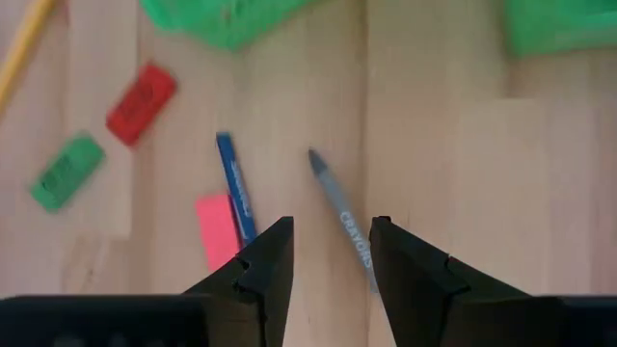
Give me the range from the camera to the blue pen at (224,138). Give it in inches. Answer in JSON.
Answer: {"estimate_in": 6.9}
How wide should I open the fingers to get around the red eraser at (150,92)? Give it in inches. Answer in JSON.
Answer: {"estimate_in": 0.8}
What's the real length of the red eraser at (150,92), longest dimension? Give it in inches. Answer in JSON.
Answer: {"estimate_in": 1.9}
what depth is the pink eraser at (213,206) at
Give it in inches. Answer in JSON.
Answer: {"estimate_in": 7.0}
